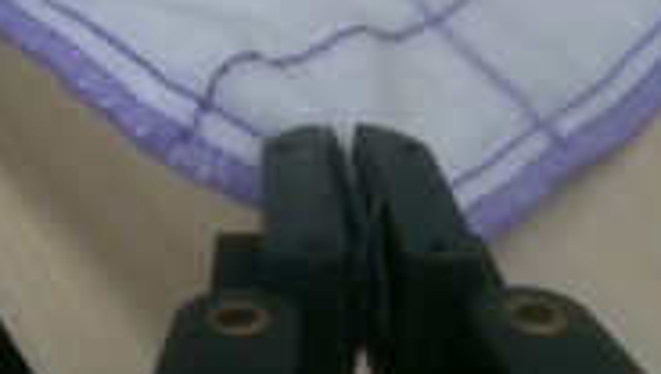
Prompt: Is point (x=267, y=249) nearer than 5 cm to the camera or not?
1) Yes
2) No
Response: 2) No

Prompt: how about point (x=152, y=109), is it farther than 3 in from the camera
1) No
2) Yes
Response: 2) Yes

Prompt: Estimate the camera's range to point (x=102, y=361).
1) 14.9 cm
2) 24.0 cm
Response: 1) 14.9 cm

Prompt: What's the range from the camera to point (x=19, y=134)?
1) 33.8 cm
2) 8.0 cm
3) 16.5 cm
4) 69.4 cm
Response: 3) 16.5 cm

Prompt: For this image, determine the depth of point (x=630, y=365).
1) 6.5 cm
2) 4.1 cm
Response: 1) 6.5 cm

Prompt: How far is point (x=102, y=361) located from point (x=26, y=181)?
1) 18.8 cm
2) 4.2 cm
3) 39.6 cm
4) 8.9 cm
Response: 2) 4.2 cm

